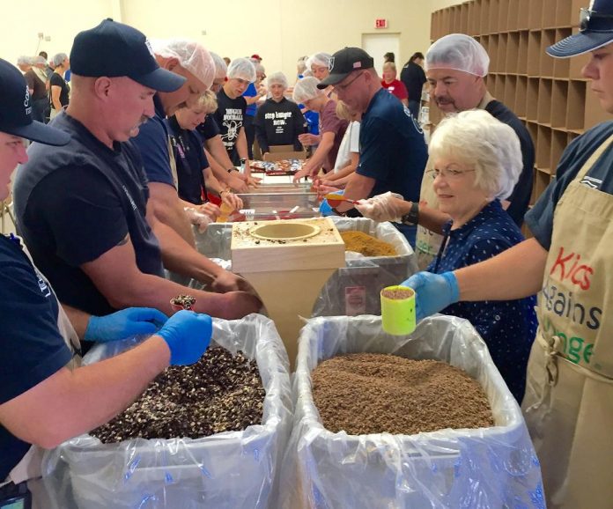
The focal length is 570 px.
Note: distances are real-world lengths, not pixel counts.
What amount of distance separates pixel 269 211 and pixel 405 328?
169cm

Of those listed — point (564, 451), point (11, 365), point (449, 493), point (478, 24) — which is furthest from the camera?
point (478, 24)

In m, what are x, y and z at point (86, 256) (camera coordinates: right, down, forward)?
(-0.51, 0.01, 1.32)

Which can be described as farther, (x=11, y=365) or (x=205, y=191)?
(x=205, y=191)

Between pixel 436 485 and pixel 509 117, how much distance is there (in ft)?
5.31

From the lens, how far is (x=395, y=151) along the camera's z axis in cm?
261

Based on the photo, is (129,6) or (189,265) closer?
(189,265)

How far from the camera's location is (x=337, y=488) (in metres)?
0.99

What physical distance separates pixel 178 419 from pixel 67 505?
0.24m

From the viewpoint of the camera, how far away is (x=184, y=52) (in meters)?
2.09

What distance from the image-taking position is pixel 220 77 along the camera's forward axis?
3904 millimetres

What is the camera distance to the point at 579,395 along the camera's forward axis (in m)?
1.27

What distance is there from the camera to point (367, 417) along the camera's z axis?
1.10 m

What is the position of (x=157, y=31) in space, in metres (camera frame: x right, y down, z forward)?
(-3.16, -4.72, 12.02)

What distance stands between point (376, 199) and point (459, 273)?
2.27ft

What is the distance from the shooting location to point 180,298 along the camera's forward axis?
1.47 metres

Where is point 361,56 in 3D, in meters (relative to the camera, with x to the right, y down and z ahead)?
(0.26, -0.94, 2.72)

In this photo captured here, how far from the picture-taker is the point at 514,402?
1.09m

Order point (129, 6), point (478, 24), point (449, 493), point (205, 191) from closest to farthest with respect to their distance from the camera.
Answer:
point (449, 493)
point (205, 191)
point (478, 24)
point (129, 6)

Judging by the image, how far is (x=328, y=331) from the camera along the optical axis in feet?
4.73

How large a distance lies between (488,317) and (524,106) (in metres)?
4.70

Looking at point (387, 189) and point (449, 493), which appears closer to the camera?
point (449, 493)

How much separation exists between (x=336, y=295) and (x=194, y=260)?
1.65 ft
